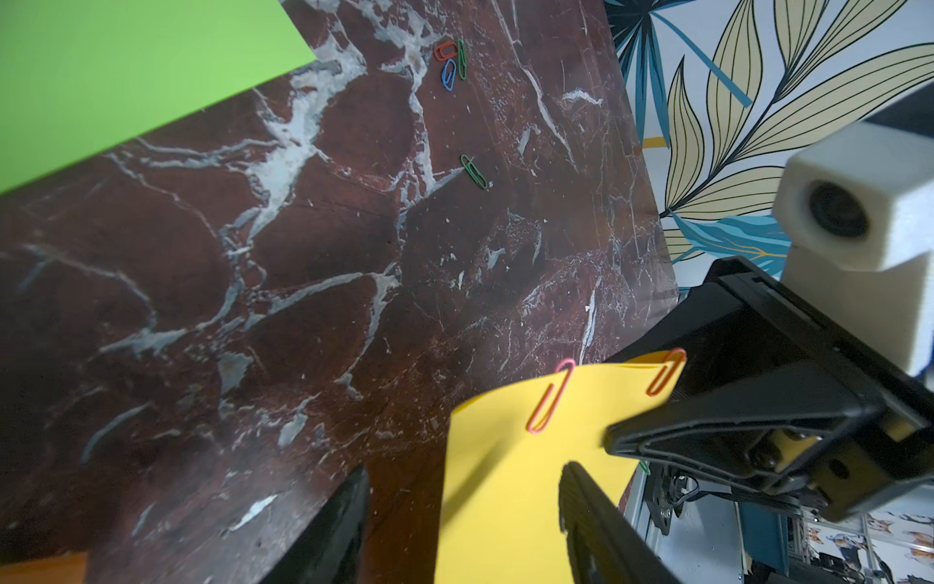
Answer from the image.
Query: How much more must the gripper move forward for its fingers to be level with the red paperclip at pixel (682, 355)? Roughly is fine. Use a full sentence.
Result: Projected onto the approach axis, the distance from the fingertips to the red paperclip at pixel (682, 355) comes to 5 centimeters.
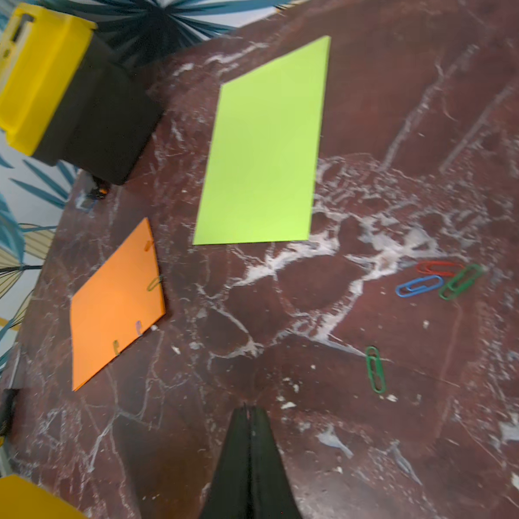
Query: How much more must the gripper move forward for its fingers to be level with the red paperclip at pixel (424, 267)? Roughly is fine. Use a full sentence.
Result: Projected onto the approach axis, the distance from the fingertips to the red paperclip at pixel (424, 267) comes to 12 centimeters.
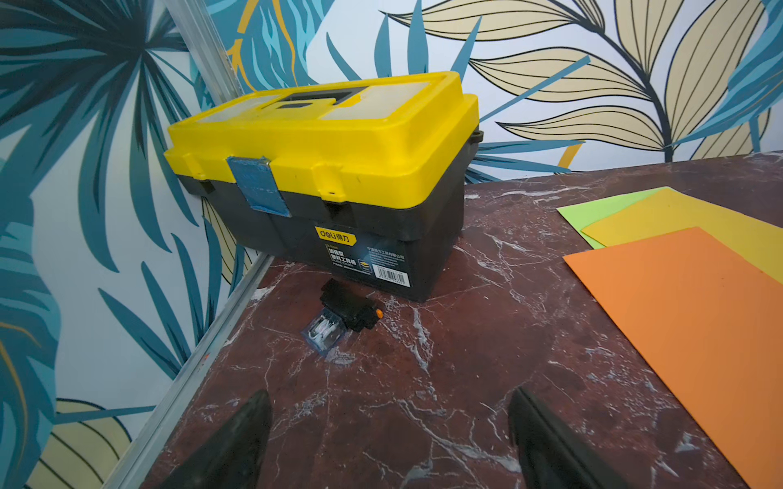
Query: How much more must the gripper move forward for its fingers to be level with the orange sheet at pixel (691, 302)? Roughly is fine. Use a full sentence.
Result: Projected onto the approach axis, the distance from the fingertips to the orange sheet at pixel (691, 302) comes to 13 centimeters.
